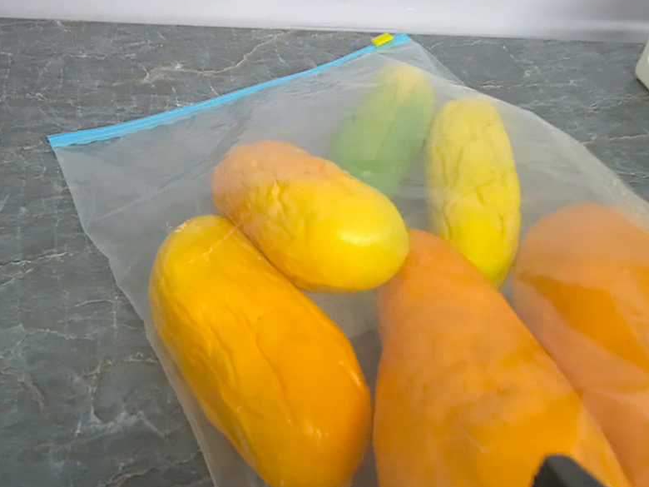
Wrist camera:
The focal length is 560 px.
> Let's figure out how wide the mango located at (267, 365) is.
About 5.8 cm.
